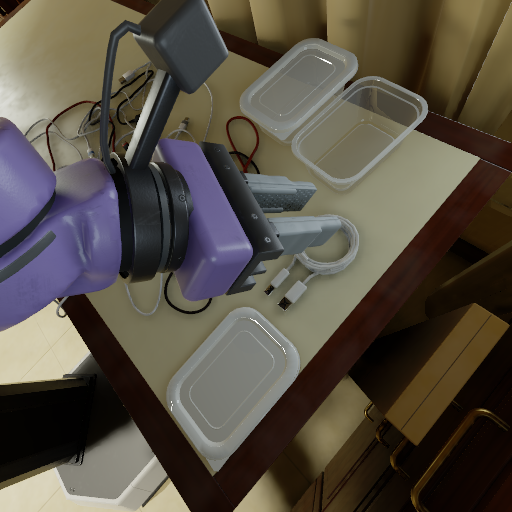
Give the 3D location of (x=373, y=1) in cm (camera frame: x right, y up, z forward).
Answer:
(14.7, 31.8, 34.3)

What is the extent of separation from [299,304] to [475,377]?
1.090 feet

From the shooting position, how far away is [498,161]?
0.298 meters

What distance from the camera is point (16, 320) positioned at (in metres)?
0.108

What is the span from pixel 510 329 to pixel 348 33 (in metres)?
0.499

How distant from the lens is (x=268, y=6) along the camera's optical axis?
16.24 inches

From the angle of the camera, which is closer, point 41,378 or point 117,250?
point 117,250

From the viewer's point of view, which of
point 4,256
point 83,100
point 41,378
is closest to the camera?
point 4,256

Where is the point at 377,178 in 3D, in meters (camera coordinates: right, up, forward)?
(0.145, 0.092, 0.327)

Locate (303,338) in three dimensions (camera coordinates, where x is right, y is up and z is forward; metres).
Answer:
(0.050, -0.087, 0.288)

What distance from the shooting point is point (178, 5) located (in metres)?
0.095

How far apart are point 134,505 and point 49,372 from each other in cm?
76.1

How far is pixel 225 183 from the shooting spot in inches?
6.69

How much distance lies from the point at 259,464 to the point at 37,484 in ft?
4.531

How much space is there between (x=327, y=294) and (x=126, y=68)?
577 mm

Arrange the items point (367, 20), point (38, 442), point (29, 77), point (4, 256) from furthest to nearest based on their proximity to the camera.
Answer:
point (38, 442) > point (29, 77) > point (367, 20) > point (4, 256)

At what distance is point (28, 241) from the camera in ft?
0.338

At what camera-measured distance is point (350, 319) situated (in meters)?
0.283

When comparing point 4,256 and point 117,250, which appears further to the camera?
point 117,250

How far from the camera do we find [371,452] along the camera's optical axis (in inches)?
22.33

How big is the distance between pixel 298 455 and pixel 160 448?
79.1 centimetres

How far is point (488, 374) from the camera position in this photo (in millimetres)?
390
